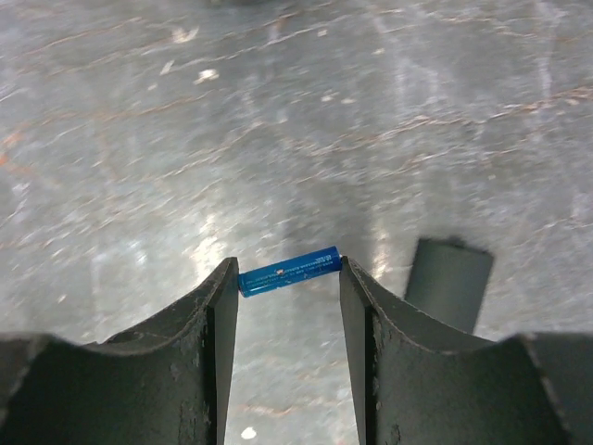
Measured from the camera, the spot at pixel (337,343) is 20 cm away.
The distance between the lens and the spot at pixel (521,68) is 18 cm.
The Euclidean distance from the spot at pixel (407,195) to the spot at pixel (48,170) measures 20 cm.
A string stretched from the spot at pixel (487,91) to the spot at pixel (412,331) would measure 15 cm.
